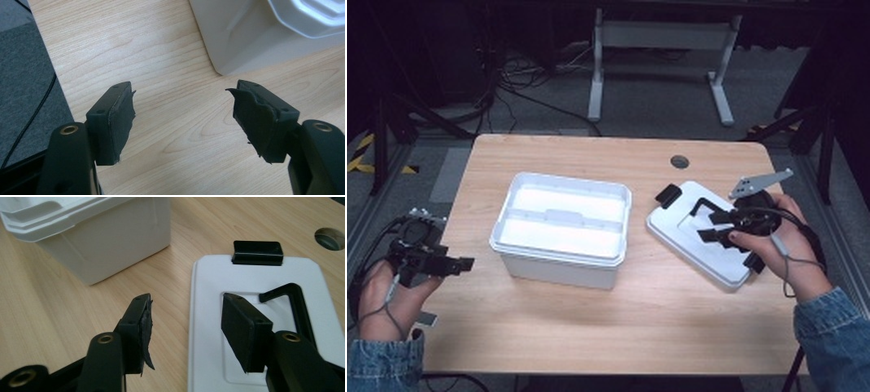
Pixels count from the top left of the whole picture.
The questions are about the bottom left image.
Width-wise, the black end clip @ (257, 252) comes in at 4 cm.
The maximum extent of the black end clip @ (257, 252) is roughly 6 cm.
